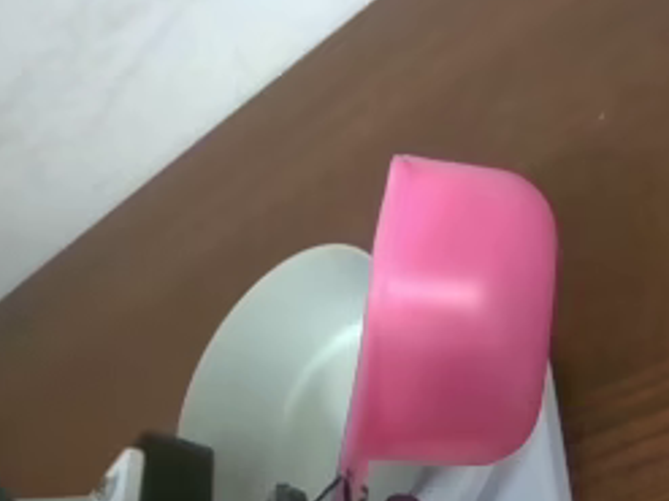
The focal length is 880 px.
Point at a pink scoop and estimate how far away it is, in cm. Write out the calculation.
Location: (461, 285)
Endpoints: (436, 463), (481, 168)
Apparent size = √((481 - 436)² + (463 - 168)²) = 298 px
Actual size ≈ 3.7 cm
Depth = focal length × actual size / apparent size = 880 × 3.7 / 298 = 10.9 cm
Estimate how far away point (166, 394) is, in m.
0.56
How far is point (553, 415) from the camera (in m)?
0.33
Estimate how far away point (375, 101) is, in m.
0.58
